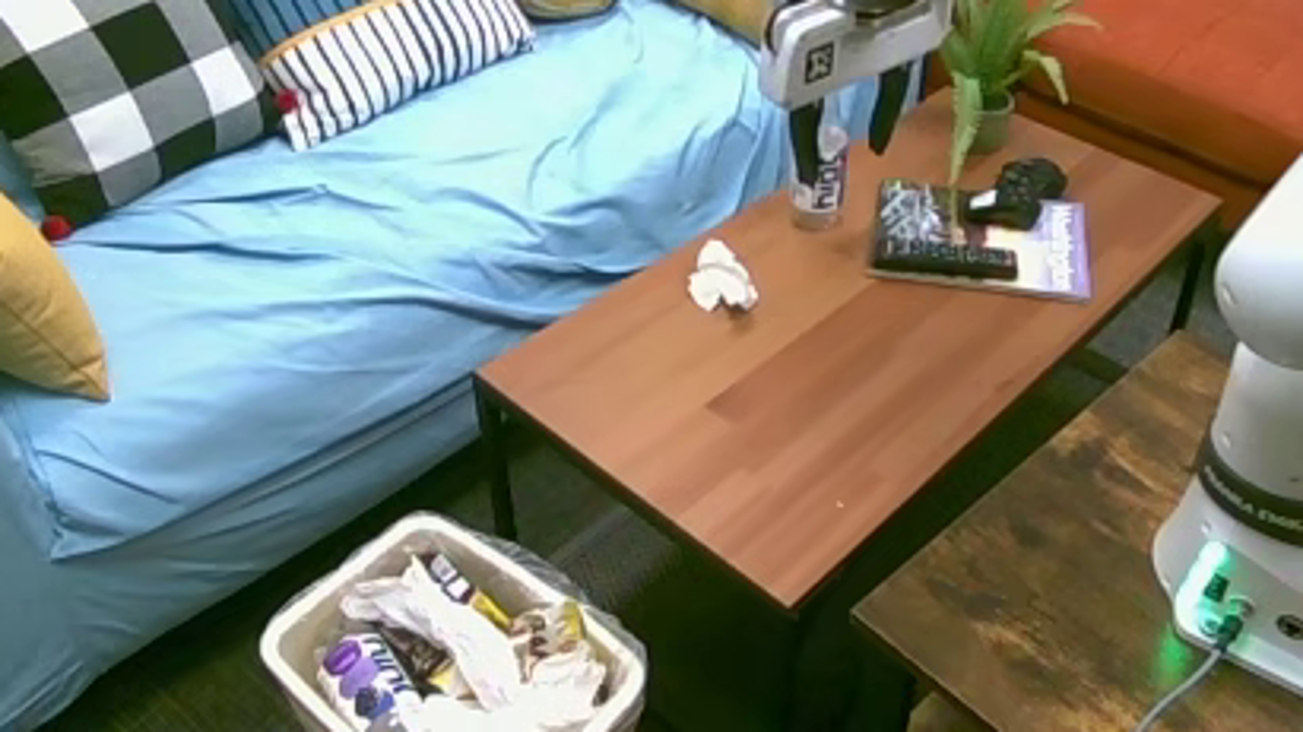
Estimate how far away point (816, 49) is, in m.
1.010
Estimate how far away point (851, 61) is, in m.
1.043
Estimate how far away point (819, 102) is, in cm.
105.2
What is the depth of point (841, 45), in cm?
102.9
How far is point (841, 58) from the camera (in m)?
1.033
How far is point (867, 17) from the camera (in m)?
1.016
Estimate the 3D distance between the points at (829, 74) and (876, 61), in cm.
5.7
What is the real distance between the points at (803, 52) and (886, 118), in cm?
16.3
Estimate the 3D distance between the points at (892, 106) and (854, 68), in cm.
8.9
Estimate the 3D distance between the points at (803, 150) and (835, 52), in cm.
10.2
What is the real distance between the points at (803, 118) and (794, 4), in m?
0.114
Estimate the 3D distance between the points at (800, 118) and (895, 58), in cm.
9.9
